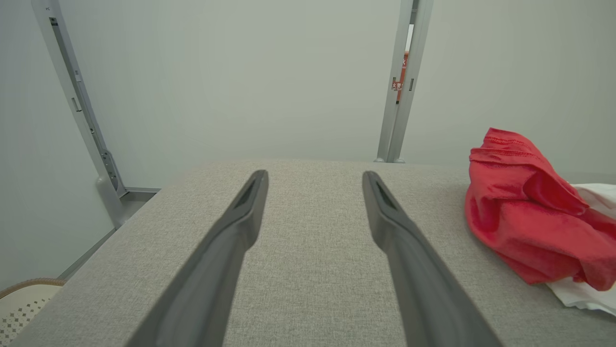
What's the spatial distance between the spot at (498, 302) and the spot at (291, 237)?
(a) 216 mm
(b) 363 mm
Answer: (a)
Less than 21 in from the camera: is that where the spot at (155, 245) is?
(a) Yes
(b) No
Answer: (a)
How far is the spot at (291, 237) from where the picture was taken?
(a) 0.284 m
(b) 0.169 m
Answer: (a)
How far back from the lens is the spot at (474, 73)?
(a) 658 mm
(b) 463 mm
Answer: (a)
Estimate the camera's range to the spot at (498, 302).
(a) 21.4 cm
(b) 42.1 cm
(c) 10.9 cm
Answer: (a)
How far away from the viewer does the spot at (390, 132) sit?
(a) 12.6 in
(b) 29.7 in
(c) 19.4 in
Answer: (b)
